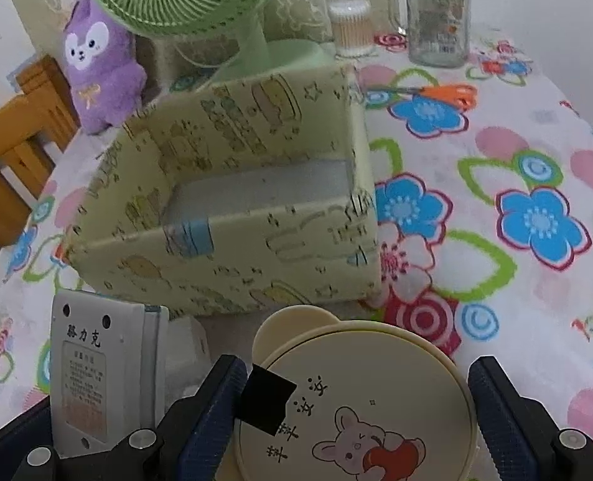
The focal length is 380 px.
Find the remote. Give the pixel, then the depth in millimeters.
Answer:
[97, 379], 105 millimeters

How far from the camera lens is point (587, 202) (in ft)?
0.842

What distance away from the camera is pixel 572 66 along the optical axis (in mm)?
523

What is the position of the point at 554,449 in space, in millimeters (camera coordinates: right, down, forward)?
(54, 45, 59)

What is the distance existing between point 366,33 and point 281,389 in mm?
485

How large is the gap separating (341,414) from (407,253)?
188 millimetres

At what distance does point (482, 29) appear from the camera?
48.5 centimetres

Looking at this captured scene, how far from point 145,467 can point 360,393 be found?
0.062 m

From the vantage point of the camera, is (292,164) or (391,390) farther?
(292,164)

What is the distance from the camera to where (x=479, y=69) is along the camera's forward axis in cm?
40.8

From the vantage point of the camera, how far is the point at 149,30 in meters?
0.346

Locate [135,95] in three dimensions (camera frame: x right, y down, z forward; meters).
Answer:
(-0.242, -0.212, 0.502)

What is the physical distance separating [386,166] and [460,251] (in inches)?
4.33

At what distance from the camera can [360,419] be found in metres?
0.100

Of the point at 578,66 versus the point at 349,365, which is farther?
the point at 578,66

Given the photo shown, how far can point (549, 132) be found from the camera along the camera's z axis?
1.040ft

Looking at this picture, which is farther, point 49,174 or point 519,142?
point 49,174

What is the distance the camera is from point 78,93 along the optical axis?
1.553 feet
